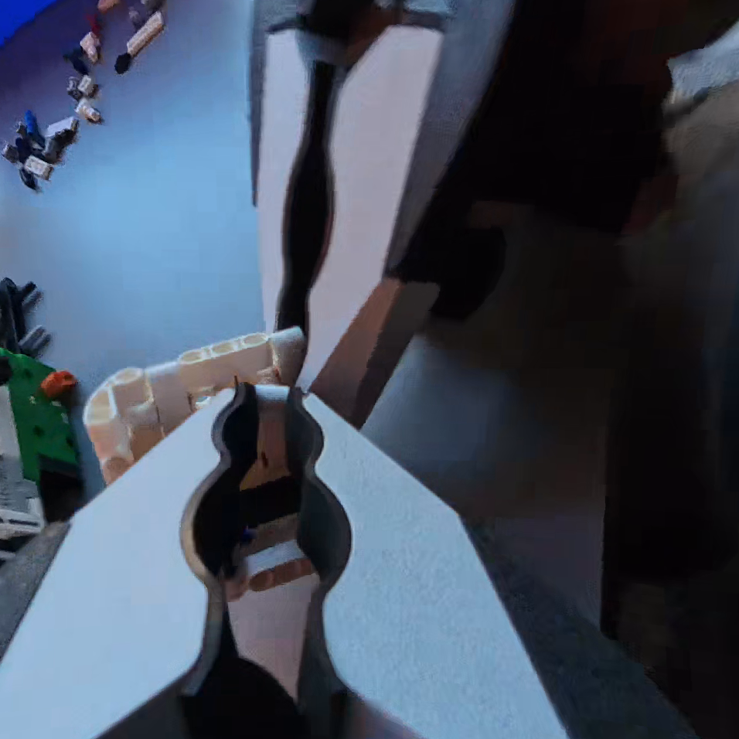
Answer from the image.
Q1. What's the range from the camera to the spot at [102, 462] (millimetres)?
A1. I'd say 131 millimeters.

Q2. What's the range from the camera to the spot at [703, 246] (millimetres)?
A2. I'd say 333 millimeters.

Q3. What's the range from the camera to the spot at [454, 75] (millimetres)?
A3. I'd say 113 millimeters.

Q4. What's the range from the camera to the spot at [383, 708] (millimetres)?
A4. I'd say 64 millimeters.

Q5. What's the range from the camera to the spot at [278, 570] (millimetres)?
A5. I'd say 151 millimeters.

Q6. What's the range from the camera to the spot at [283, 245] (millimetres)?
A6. I'd say 160 millimeters.

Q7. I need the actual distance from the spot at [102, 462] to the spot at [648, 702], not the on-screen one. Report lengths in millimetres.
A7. About 111 millimeters, straight-line.

